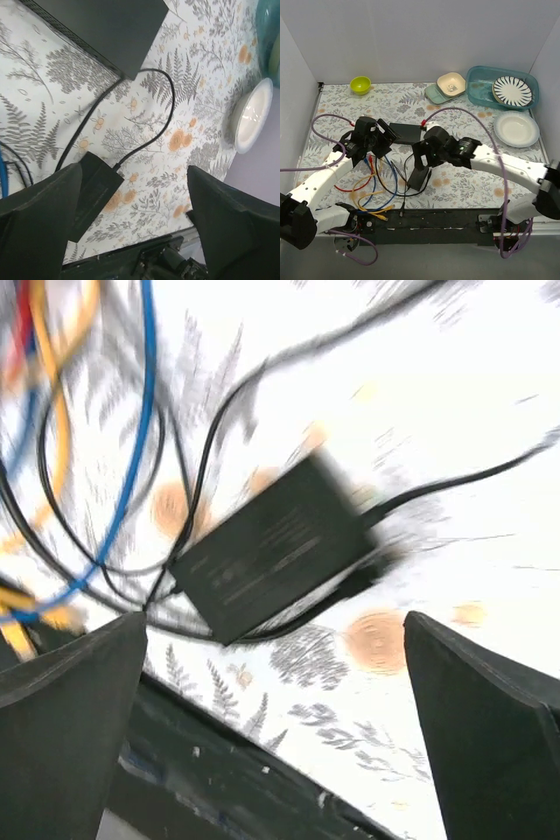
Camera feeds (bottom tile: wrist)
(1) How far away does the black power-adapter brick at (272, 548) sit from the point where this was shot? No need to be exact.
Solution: Relative to the camera, the black power-adapter brick at (272, 548) sits at a depth of 245 millimetres.
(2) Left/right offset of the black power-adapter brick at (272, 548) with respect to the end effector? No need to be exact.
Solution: For the fingers to line up with the black power-adapter brick at (272, 548), the hand should shift 2 millimetres to the left.
